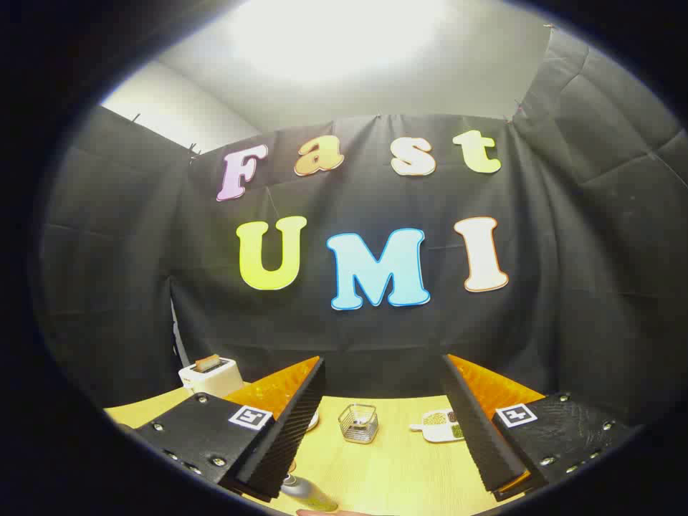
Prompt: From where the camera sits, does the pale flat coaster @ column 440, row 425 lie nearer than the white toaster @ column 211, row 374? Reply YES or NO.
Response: YES

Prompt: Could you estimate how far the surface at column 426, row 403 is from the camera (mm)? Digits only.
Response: 547

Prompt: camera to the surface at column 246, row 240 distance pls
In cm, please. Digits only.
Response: 91.1

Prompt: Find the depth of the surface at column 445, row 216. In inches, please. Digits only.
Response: 30.0

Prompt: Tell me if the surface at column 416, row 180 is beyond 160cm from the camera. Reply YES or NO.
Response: NO

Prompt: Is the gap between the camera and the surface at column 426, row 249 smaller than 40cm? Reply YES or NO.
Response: NO

